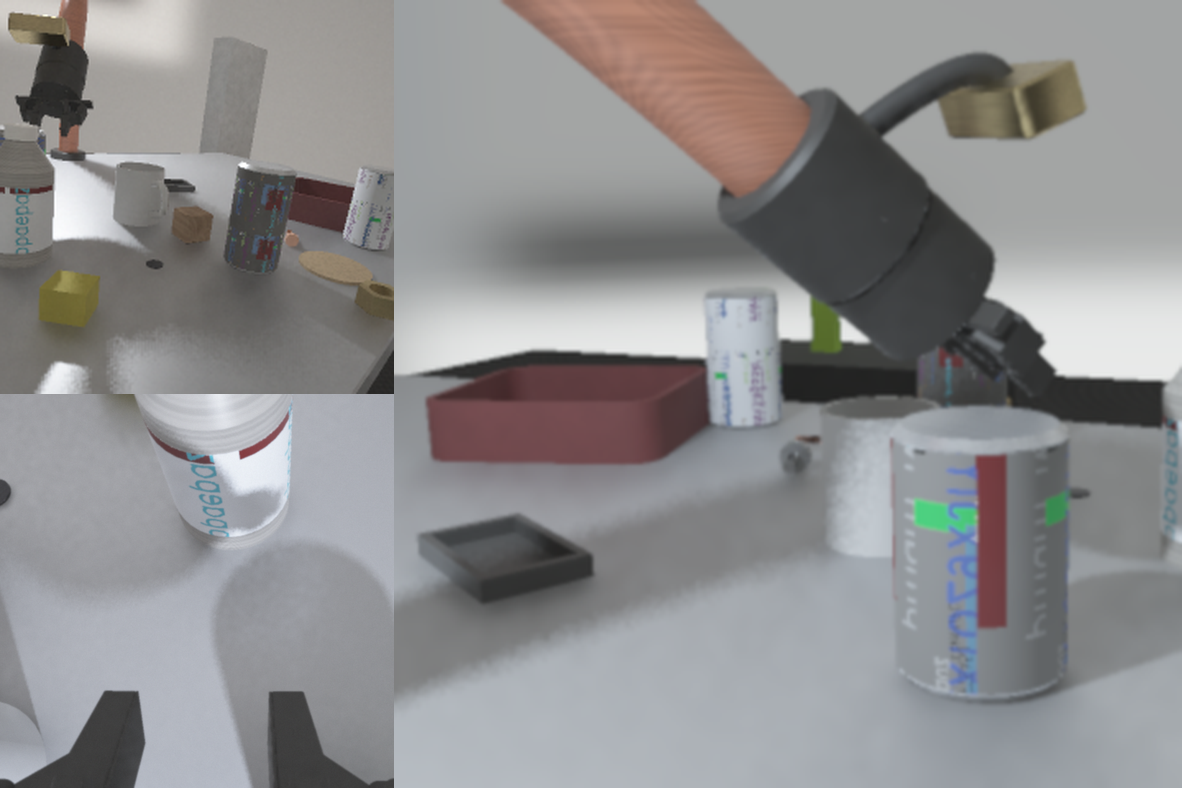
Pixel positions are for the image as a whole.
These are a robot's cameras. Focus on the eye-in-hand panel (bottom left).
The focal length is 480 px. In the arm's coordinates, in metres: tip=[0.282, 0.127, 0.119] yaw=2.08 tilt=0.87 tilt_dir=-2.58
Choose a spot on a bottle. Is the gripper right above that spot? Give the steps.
Bottle: pixel (224, 461)
Spot straight below the gripper: (241, 749)
Offset right in the picture ≈ -0.002 m
Offset up in the picture ≈ 0.103 m
Picture right, in the arm's axes = (cos(yaw), sin(yaw)) = (cos(2.08), sin(2.08)) = (-0.487, 0.873)
Picture up, in the arm's axes = (-sin(yaw), cos(yaw)) = (-0.873, -0.487)
Move = offset right × picture right + offset up × picture up = -0.002 × (-0.487, 0.873) + 0.103 × (-0.873, -0.487) = (-0.089, -0.052) m
Goal = tip + move = (0.282, 0.127) + (-0.089, -0.052) = (0.193, 0.075) m
Distance to move = √((-0.089)² + (-0.052)²) = 0.103 m
Lined up (within 0.02 m)? 0.103 ≥ 0.02, so no
